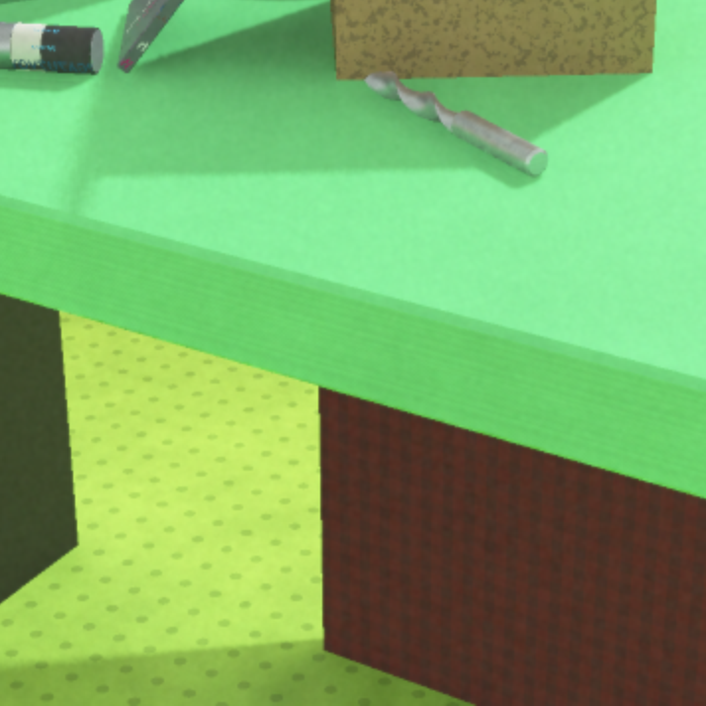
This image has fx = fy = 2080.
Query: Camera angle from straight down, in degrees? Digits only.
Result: 62
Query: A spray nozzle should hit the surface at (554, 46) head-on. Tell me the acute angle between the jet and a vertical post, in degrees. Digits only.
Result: 90
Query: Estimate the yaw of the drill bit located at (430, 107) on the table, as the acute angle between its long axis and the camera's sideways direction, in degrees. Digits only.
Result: 58
